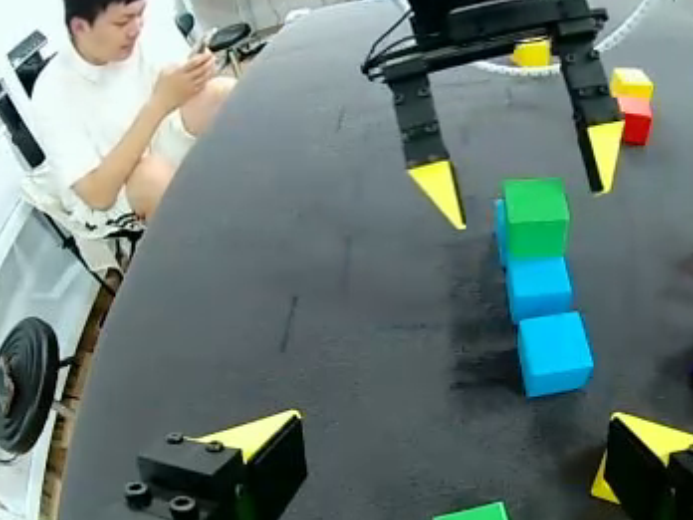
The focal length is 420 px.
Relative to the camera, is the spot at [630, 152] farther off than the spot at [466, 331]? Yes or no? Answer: yes
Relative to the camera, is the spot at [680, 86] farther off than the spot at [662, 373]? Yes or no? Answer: yes
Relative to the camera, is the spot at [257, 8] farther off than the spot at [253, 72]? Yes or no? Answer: yes
